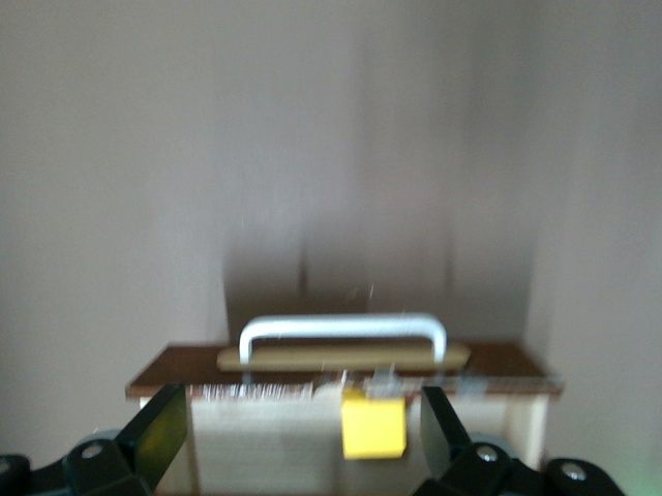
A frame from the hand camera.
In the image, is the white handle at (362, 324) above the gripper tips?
Yes.

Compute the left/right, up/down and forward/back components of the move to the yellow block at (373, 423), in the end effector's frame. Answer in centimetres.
4.8 cm to the right; 11.5 cm down; 17.7 cm forward.

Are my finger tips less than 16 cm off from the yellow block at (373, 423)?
no

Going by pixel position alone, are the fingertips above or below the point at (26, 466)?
Above.

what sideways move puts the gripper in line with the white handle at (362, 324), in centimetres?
3.4 cm to the right.

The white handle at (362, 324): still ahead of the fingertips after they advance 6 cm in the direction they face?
yes

